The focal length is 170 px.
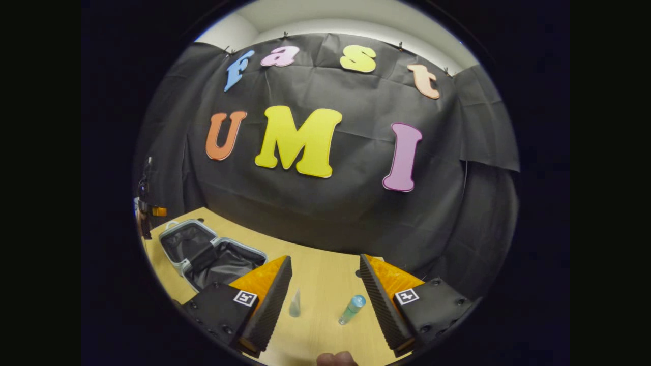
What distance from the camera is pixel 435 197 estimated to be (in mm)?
666

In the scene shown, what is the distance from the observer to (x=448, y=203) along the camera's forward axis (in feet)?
2.173

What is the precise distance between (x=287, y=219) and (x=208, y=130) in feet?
2.419

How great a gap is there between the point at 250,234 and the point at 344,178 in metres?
0.565

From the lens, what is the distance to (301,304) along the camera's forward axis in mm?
420

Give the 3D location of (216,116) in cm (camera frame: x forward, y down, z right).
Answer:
(68.6, -51.4, -57.6)

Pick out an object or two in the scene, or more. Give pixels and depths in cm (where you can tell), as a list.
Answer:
- blue-capped bottle [352, 309]: 29.4 cm
- small clear tube [295, 305]

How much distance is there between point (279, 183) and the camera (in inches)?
28.32

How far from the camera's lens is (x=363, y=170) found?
0.653 m

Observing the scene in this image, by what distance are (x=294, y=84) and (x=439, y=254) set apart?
50.60 inches

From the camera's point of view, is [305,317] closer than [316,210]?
Yes

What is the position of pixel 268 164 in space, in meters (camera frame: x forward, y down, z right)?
(0.703, -0.171, -0.230)

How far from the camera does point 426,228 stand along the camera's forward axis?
70.3cm

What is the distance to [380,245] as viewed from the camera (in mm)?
748

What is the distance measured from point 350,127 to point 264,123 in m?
0.392

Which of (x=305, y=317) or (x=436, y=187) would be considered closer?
(x=305, y=317)

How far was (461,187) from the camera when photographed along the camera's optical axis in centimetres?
64.6
